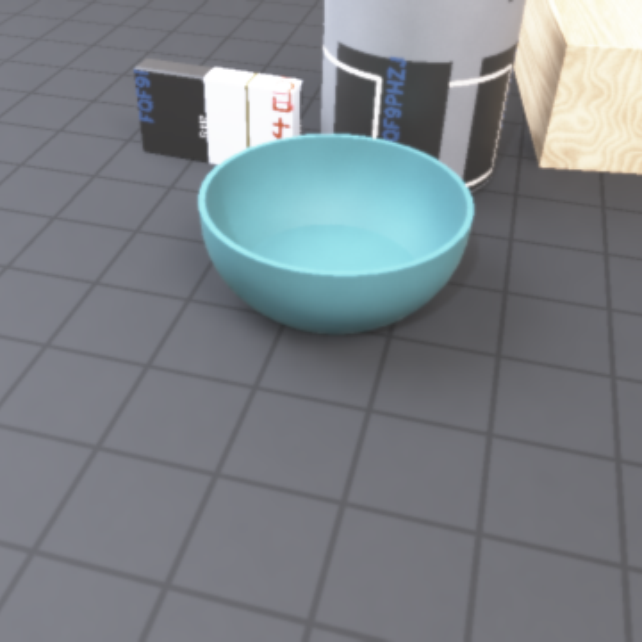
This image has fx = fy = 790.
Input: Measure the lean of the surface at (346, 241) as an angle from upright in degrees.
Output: 90
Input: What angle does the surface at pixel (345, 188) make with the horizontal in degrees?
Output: 67
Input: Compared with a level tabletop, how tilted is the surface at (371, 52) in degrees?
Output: 90
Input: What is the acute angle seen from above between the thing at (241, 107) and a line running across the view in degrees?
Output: 17
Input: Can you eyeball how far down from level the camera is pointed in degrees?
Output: 39
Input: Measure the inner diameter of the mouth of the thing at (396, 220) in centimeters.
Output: 8.4
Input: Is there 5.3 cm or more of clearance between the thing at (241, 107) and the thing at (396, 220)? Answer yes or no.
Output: No
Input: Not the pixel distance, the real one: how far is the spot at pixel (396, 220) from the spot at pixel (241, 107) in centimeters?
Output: 8.1
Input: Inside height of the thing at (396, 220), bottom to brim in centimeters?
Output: 3.1
